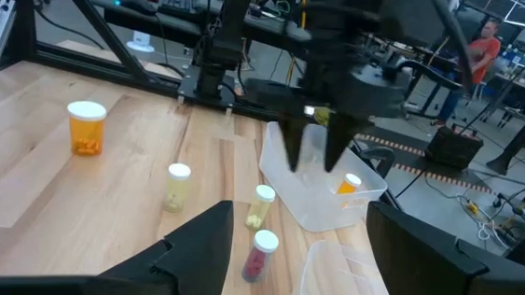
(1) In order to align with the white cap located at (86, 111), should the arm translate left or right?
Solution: left
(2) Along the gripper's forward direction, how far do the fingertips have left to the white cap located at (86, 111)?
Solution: approximately 29.5 cm
